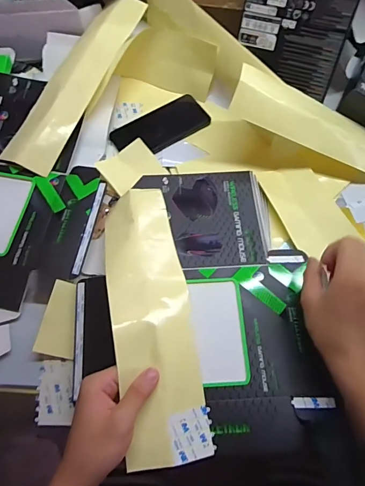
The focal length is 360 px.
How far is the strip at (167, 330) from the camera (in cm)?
42.5
